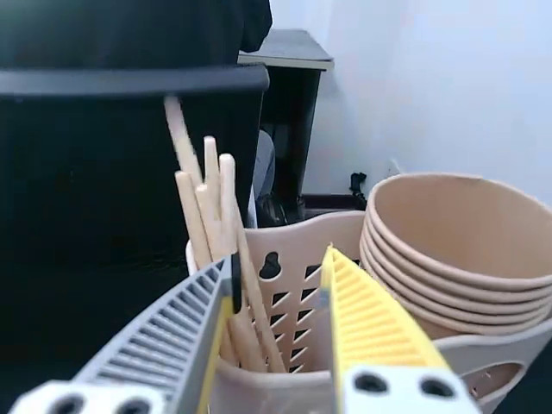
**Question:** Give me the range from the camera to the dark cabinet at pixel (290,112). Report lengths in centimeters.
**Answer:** 149.1 centimeters.

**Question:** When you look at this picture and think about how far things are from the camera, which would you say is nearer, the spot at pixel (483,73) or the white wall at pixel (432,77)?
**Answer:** The spot at pixel (483,73).

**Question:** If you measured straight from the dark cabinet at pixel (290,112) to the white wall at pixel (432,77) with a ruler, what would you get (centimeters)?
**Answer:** 50.0 centimeters.

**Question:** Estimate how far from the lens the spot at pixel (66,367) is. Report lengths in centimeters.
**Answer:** 28.3 centimeters.

